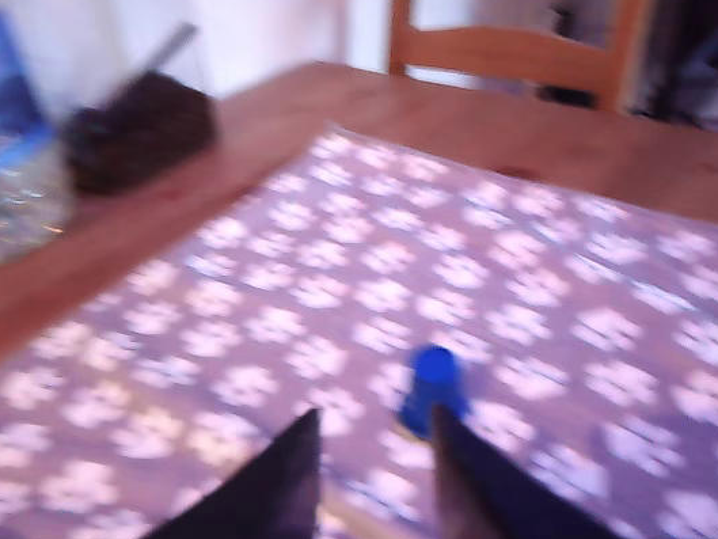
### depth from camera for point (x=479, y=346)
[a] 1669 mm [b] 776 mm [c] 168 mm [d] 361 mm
d

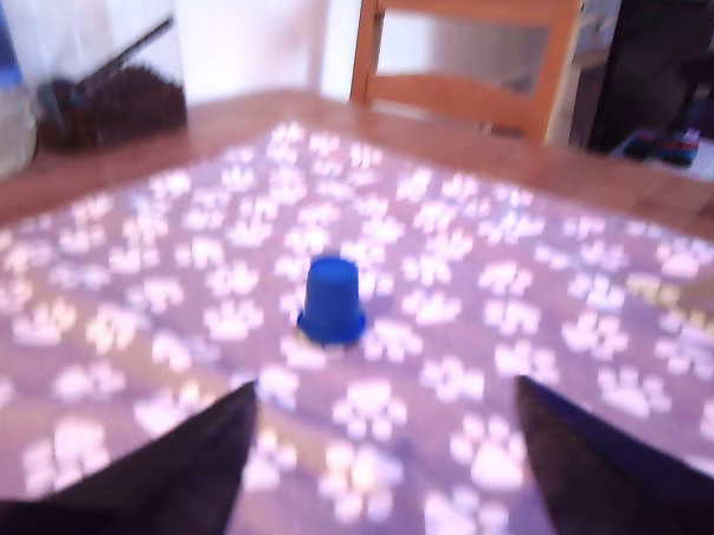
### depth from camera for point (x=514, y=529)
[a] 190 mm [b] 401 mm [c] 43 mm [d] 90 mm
a

